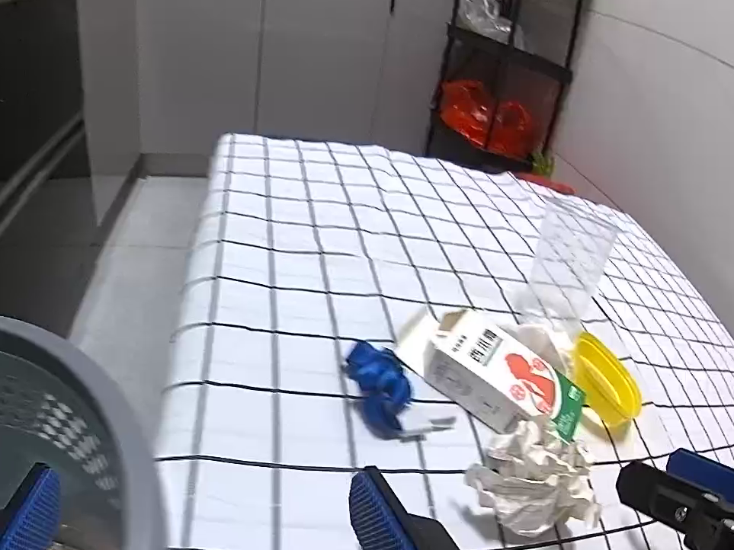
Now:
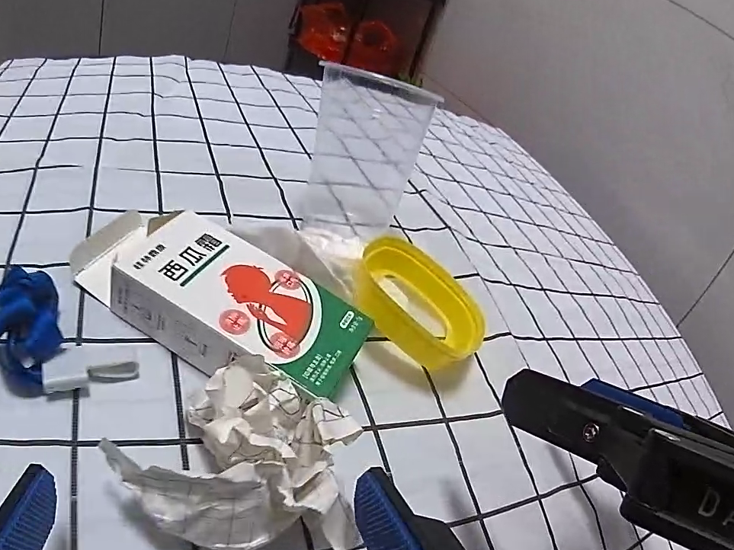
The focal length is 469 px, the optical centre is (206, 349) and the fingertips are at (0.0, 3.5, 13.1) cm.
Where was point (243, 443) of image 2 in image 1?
[552, 463]
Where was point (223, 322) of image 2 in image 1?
[512, 392]
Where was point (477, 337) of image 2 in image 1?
[637, 405]
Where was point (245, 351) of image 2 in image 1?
[527, 412]
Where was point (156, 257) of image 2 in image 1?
[463, 344]
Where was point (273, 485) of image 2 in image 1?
[561, 489]
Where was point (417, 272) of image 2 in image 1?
[598, 358]
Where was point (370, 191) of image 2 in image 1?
[555, 289]
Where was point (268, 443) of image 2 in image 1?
[564, 463]
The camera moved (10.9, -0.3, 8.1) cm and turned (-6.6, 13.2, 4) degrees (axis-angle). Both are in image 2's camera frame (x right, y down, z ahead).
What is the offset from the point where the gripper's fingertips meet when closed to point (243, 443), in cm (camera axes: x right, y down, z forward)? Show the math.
Same point in image 1: (552, 463)
Lens distortion: too large to triangulate
Depth ≈ 12.4 cm
Right of the camera = (x − centre x) × depth ÷ focal length = (243 − 206) × 12.4 ÷ 469 = 1.0 cm
Down from the camera = (y − centre y) × depth ÷ focal length = (443 − 349) × 12.4 ÷ 469 = 2.5 cm
From the fingertips = (right, down, depth) − fingertips = (1.0, 2.5, 12.4) − (0.0, 3.5, 13.1) = (1.0, -1.0, -0.7) cm
If I closed now, would that point be between the fingertips? maybe
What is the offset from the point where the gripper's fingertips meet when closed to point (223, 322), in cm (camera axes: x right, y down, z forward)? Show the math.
Same point in image 1: (512, 392)
Lens distortion: too large to triangulate
Depth ≈ 17.0 cm
Right of the camera = (x − centre x) × depth ÷ focal length = (223 − 206) × 17.0 ÷ 469 = 0.6 cm
Down from the camera = (y − centre y) × depth ÷ focal length = (322 − 349) × 17.0 ÷ 469 = -1.0 cm
From the fingertips = (right, down, depth) − fingertips = (0.6, -1.0, 17.0) − (0.0, 3.5, 13.1) = (0.6, -4.5, 3.9) cm
If I closed now, would that point be between the fingertips? no
